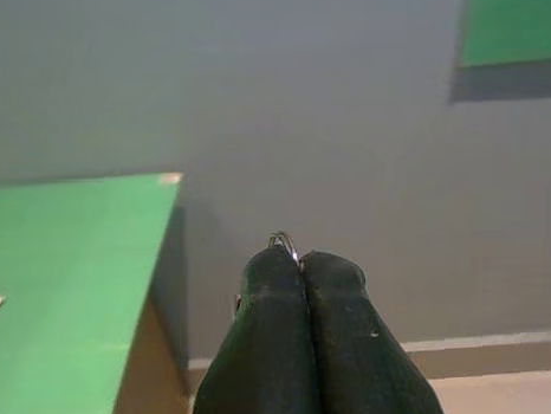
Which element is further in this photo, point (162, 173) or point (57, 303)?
point (162, 173)

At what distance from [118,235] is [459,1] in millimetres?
458

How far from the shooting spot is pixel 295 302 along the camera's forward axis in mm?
75

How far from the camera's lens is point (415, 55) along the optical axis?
1.919 ft

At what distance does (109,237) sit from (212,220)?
0.648ft

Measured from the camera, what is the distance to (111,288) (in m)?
0.472

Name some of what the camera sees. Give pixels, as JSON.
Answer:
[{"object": "small metal key ring", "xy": [285, 241]}]

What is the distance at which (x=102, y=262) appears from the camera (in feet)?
1.654

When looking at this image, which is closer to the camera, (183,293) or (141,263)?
(141,263)

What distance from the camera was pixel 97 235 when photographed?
0.541 m

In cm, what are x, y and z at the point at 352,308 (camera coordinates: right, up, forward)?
(1.1, -1.5, 7.2)

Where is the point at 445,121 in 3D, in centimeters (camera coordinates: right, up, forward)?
(21.9, 11.0, 64.1)

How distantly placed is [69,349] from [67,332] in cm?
2.0

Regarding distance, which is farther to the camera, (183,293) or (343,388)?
(183,293)

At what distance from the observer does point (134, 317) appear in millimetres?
440

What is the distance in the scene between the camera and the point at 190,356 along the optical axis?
892 mm

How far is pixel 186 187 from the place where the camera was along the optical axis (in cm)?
67.6

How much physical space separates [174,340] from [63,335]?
0.450 meters
